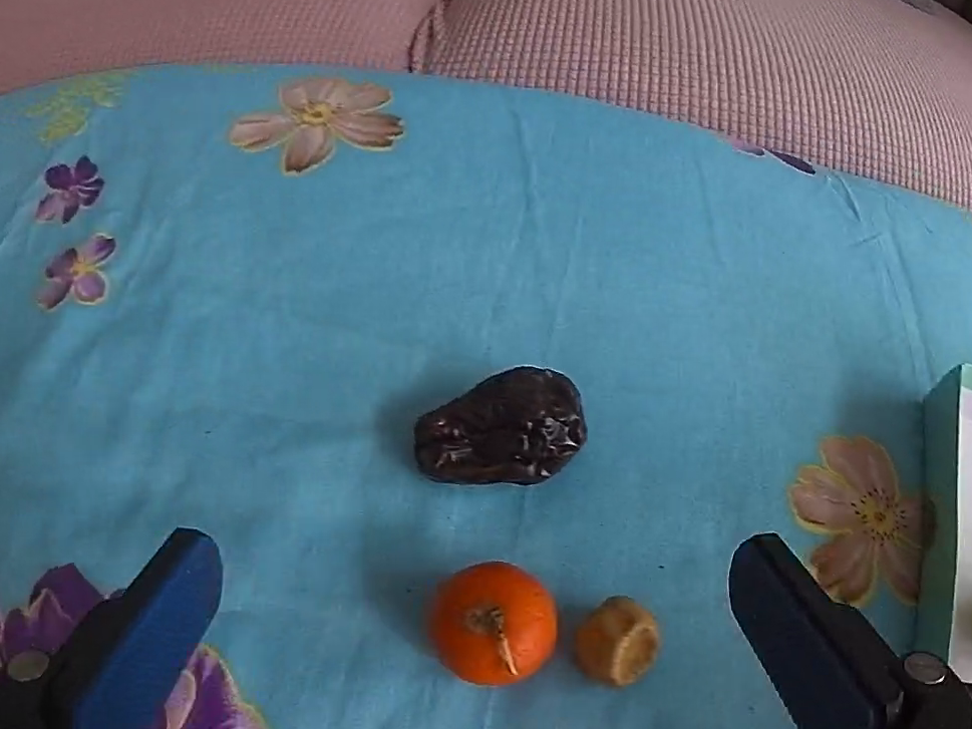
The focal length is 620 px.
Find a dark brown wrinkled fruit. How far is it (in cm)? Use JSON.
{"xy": [518, 428], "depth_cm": 18.9}
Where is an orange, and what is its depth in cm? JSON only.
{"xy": [490, 623], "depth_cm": 15.3}
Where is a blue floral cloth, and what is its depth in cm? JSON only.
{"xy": [149, 302], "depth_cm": 23.2}
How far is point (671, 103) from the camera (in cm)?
36.4
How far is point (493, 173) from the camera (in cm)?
28.0
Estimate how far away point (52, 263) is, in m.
0.240
